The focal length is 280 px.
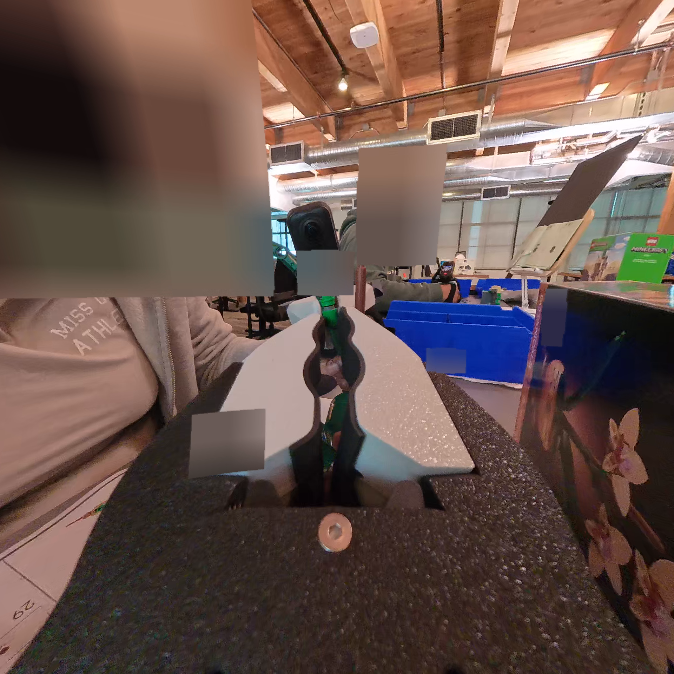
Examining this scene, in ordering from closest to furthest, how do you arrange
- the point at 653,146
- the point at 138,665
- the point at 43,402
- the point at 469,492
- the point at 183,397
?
1. the point at 138,665
2. the point at 469,492
3. the point at 43,402
4. the point at 183,397
5. the point at 653,146

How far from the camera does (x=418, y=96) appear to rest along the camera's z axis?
11.395ft

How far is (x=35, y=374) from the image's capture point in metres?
0.237

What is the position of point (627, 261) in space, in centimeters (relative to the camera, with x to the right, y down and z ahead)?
(72.3, -18.8, 70.5)

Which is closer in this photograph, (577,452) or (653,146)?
(577,452)

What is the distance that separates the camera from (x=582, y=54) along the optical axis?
3562 millimetres

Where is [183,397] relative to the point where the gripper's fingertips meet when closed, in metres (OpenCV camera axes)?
(-0.206, 0.093, 0.239)

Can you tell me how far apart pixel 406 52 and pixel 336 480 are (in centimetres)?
503.5

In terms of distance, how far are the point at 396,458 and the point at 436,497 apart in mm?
11

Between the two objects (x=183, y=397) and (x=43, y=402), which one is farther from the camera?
(x=183, y=397)

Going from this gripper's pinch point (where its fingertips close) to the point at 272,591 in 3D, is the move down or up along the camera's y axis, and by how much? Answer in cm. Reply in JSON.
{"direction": "down", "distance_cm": 4.9}

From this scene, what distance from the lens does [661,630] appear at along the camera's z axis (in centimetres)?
8.8

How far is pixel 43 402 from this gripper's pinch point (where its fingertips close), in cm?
27.4

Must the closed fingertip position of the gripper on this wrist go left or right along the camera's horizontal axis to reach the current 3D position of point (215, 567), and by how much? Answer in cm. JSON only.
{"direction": "left", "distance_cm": 1.8}

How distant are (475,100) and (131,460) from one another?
5.926m

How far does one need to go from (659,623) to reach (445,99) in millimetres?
5961

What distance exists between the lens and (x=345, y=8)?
287.0 centimetres

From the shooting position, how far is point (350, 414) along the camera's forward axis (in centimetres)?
7.6

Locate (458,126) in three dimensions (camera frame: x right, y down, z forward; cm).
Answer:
(169.1, -293.5, 394.3)

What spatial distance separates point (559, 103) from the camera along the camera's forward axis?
13.289ft

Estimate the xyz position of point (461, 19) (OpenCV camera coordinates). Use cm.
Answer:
(133.6, -341.2, 303.5)

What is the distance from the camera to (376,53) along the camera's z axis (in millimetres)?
3050

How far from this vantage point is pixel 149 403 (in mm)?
331

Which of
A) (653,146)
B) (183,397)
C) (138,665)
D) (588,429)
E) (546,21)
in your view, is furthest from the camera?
(653,146)

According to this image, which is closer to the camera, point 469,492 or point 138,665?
point 138,665

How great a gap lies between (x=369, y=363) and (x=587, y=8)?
16.710 feet

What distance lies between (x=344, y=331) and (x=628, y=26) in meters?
5.216
